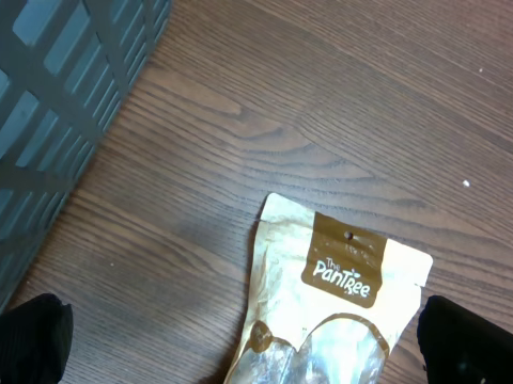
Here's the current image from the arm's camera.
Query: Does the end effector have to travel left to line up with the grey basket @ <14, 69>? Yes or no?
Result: yes
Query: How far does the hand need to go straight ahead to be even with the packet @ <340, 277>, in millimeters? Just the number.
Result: 148
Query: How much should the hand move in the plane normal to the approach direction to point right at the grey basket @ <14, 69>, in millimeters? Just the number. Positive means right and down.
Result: (-71, -59)
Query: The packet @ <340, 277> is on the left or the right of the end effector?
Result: right
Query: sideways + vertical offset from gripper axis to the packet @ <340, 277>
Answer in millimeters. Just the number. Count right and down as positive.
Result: (86, 111)
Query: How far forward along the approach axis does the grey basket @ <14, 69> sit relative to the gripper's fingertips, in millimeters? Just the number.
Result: 48
